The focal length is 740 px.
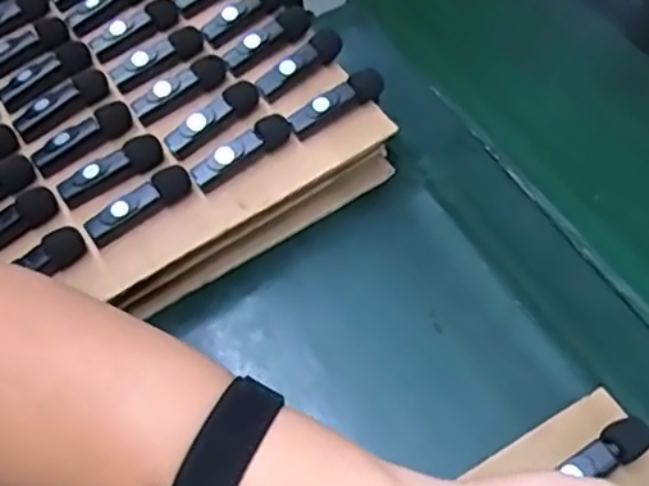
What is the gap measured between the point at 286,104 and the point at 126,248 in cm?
13.6

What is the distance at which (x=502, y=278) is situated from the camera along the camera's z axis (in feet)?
1.441

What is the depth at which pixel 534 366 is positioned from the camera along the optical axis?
16.04 inches

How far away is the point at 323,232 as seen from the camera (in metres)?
0.473

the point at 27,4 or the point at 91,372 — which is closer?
the point at 91,372

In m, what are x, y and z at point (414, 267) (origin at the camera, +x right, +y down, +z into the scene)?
(0.054, 0.015, 0.447)

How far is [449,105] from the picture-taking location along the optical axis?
21.07 inches

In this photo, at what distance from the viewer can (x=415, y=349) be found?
0.422 metres

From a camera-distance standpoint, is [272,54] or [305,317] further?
[272,54]

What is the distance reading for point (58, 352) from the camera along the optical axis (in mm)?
276

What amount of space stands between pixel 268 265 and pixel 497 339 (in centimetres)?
14.8

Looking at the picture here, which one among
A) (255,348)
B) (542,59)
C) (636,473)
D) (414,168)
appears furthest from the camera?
(542,59)

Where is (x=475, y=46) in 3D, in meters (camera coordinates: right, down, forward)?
(0.125, -0.162, 0.606)

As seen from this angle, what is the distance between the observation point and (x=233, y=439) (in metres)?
0.274

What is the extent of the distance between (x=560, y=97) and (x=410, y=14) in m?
0.146

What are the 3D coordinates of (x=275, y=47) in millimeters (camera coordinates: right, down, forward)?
(-32, -128, 487)

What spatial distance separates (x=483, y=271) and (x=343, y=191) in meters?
0.103

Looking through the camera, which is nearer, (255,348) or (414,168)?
(255,348)

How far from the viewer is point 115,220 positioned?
1.411 ft

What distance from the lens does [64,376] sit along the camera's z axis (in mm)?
273

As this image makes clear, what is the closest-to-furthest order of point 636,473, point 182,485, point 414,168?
point 182,485 → point 636,473 → point 414,168

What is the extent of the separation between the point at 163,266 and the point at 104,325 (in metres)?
0.141

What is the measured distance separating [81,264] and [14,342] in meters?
0.165
